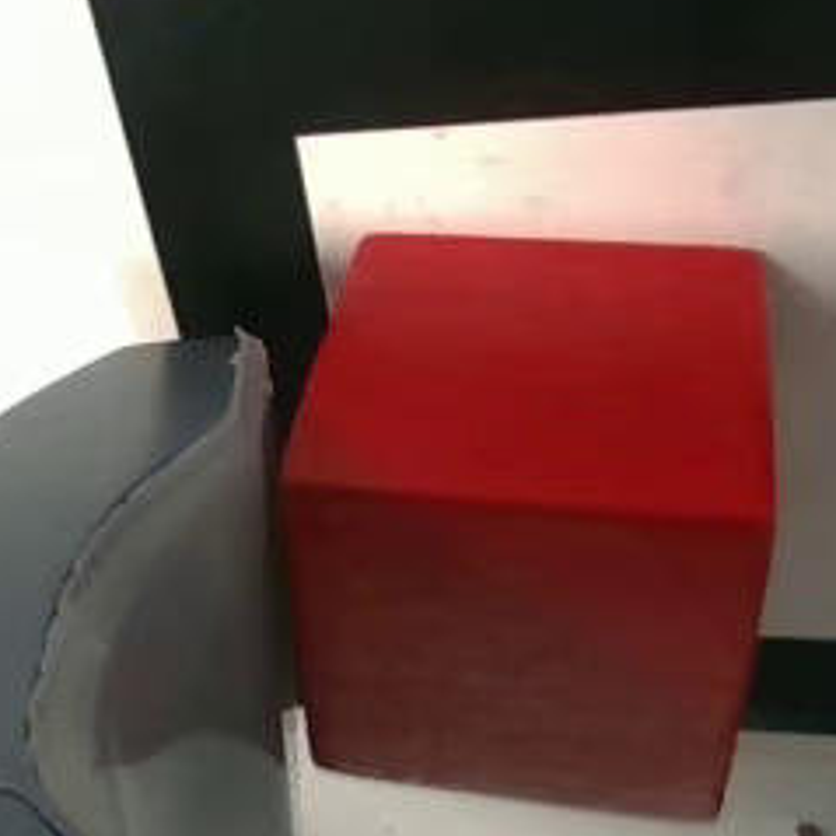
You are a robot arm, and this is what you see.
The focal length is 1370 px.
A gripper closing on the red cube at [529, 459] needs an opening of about 3.8 centimetres.
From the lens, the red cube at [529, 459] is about 11.2 centimetres away.
